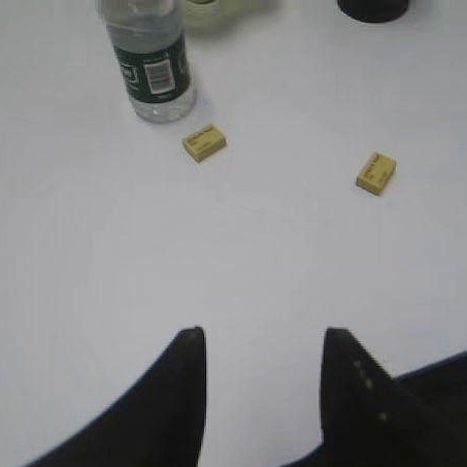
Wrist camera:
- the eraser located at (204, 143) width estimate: 2 centimetres
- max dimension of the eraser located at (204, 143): 3 centimetres
